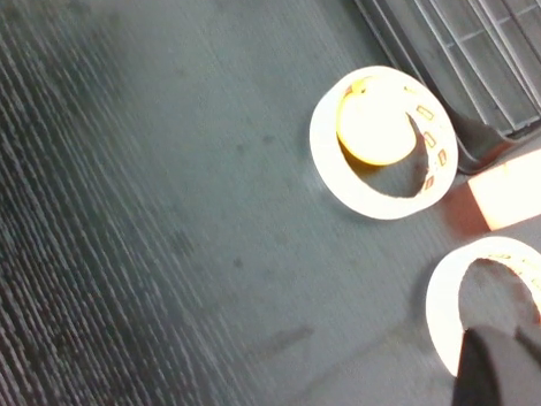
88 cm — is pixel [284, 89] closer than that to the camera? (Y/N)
Y
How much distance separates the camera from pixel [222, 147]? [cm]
38.9 cm
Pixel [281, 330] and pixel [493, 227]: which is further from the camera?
pixel [493, 227]
